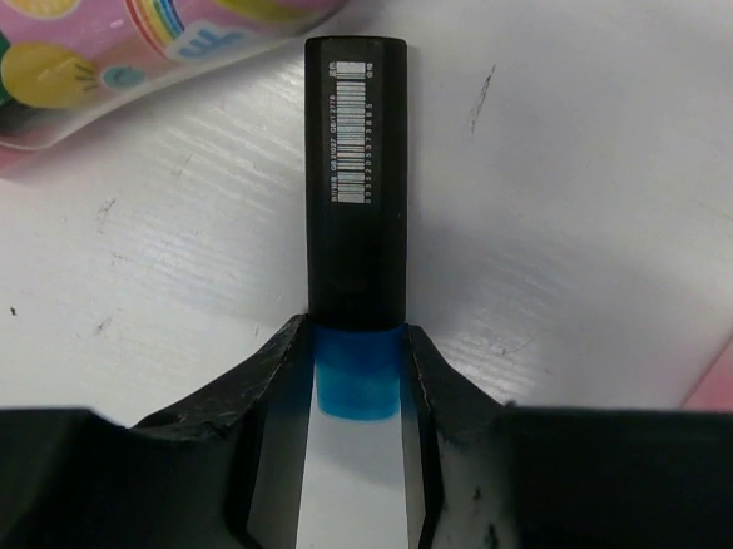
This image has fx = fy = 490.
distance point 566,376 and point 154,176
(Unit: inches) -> 5.5 inches.
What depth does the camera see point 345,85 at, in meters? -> 0.117 meters.
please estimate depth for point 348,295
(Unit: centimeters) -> 13.3 centimeters.
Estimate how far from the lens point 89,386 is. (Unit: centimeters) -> 16.7 centimeters.
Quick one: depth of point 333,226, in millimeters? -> 128 millimeters.
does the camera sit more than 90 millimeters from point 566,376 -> Yes.
